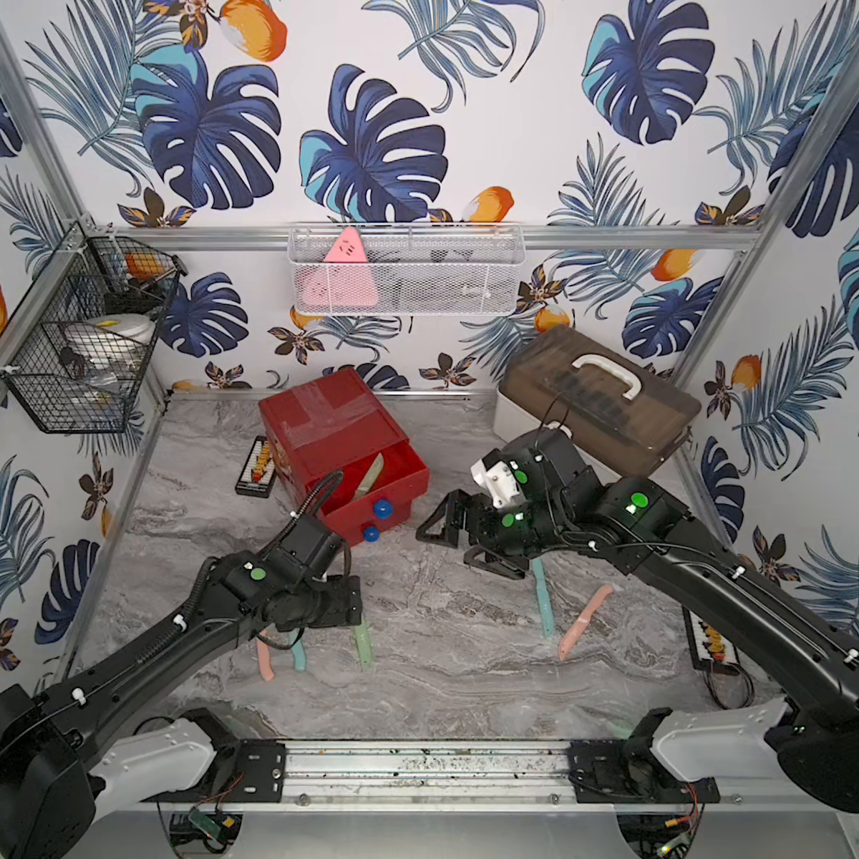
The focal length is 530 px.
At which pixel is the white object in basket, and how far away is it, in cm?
(117, 343), 82.0 cm
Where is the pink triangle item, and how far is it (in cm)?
(345, 279), 89.0 cm
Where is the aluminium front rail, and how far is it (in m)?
(321, 774), 0.773 m
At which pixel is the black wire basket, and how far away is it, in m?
(77, 351), 0.833 m
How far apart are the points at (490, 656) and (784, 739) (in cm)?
44.8
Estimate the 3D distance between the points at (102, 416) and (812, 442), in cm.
109.8
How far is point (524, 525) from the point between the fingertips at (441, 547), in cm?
14.5
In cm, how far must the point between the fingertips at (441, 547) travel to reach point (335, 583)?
15.3
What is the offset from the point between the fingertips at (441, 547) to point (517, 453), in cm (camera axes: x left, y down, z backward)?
-6.1, -12.2, 15.7
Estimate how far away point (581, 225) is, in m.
0.952
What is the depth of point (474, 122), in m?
0.822
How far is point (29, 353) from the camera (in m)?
0.761
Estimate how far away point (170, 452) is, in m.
1.139
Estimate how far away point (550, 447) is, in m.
0.523
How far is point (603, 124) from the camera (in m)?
0.829
